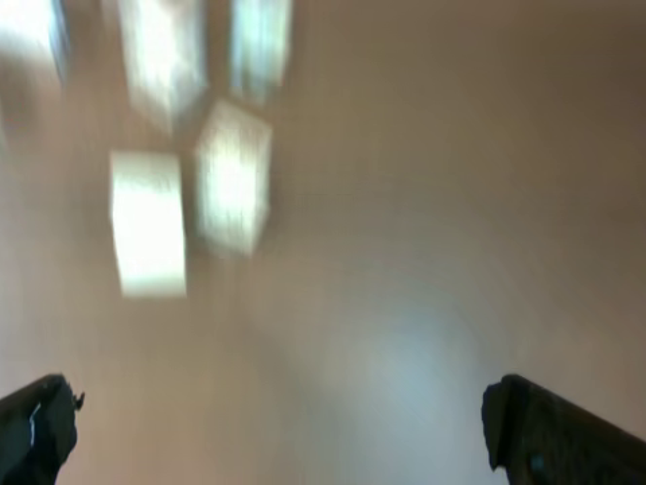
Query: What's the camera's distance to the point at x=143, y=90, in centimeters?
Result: 23.3cm
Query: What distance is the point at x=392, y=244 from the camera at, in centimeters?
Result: 27.8cm
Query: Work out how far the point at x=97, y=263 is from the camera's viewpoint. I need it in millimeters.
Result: 209mm
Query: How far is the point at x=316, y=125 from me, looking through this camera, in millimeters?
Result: 273mm
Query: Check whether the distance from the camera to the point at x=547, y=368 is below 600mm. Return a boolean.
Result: True
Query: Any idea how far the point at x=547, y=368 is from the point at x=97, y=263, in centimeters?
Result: 29.2cm
